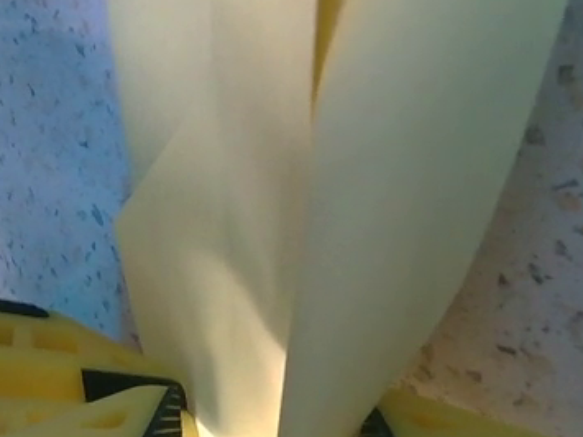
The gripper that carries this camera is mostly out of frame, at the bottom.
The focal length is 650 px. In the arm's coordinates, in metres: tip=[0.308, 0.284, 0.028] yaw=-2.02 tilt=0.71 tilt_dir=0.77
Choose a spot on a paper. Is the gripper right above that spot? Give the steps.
Paper: at (324, 138)
Going straight down, the gripper lands at: (339, 362)
Gap right in the picture ≈ 0.004 m
Gap up in the picture ≈ 0.040 m
Picture right, in the arm's axes = (cos(yaw), sin(yaw)) = (cos(-2.02), sin(-2.02)) = (-0.434, -0.901)
Picture up, in the arm's axes = (-sin(yaw), cos(yaw)) = (0.901, -0.434)
Move = gap right × picture right + gap up × picture up = 0.004 × (-0.434, -0.901) + 0.040 × (0.901, -0.434) = (0.034, -0.021) m
Goal = tip + move = (0.308, 0.284) + (0.034, -0.021) = (0.342, 0.263) m
Distance to move = √(0.034² + (-0.021)²) = 0.040 m
Lined up (within 0.02 m)? 0.040 ≥ 0.02, so no
